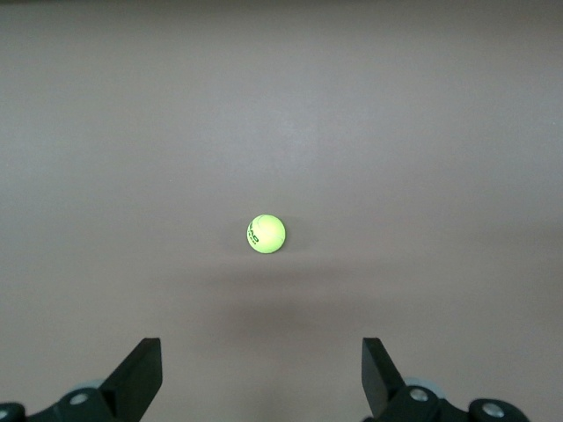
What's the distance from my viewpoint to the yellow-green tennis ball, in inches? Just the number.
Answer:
22.3
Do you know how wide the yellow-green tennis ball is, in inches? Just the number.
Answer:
2.5
